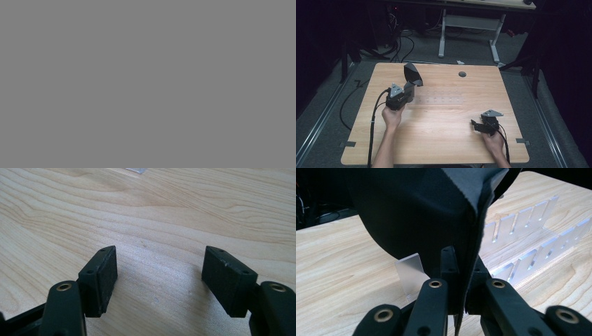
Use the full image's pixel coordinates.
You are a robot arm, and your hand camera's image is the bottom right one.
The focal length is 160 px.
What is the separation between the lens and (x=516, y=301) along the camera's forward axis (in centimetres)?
6.3

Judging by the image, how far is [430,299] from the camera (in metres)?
0.06

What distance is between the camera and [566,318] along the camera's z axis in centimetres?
5.7

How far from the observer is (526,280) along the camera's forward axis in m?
0.28

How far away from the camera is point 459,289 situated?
83mm

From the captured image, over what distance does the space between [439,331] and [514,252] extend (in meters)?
0.33

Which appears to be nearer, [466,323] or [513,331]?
[513,331]

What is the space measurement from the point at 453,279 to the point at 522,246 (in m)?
0.32

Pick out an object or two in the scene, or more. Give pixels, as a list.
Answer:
- clear plastic rack (523, 236)

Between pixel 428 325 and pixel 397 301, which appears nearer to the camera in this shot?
pixel 428 325

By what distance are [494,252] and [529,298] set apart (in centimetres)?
11.3

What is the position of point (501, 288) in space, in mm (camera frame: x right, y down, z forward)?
(26, 16, 72)

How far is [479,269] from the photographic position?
0.08 meters

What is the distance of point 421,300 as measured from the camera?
0.208ft

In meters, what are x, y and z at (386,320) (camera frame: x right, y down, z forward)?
(-0.020, 0.024, 0.055)

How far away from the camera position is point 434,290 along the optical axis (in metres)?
0.07

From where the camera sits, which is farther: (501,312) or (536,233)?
(536,233)
